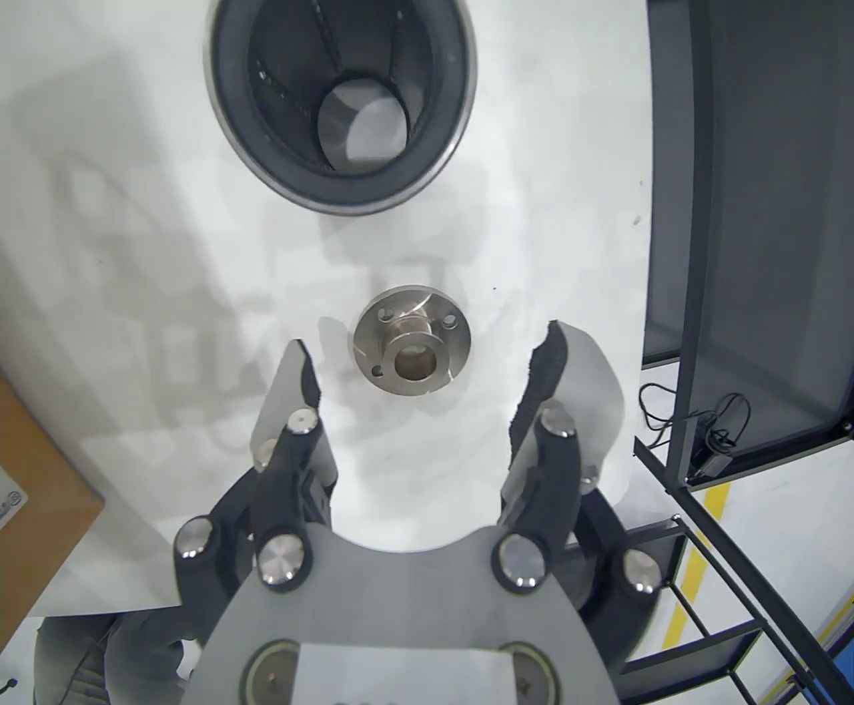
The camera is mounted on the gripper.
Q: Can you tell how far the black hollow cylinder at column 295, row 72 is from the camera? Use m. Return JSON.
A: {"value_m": 0.081}
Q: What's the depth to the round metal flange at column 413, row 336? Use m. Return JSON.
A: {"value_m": 0.141}
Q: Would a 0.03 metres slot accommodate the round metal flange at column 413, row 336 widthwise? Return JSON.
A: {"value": false}
